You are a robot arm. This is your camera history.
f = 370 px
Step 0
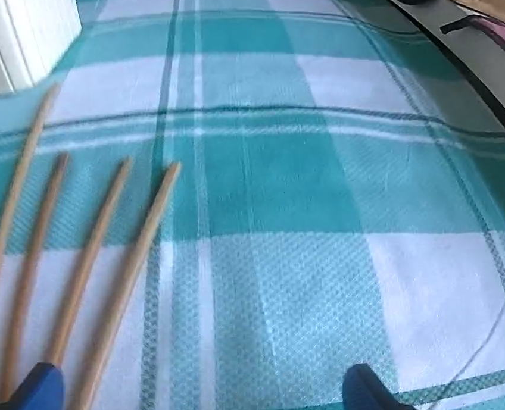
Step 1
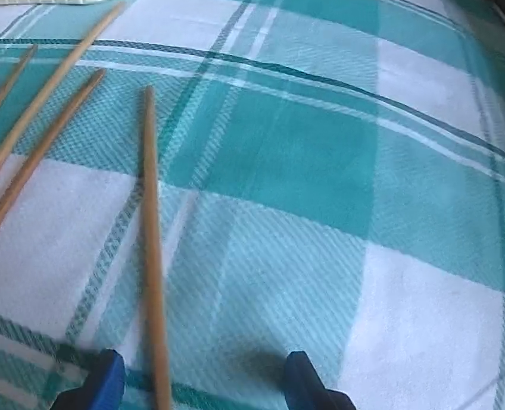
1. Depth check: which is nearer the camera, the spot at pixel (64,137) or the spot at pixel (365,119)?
The spot at pixel (64,137)
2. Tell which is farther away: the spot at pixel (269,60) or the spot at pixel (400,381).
The spot at pixel (269,60)
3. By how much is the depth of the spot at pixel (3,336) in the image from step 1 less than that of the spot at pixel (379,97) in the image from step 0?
14.2 cm
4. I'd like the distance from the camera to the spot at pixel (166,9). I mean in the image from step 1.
23.4 cm
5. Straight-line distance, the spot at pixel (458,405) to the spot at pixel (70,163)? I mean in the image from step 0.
22.9 cm
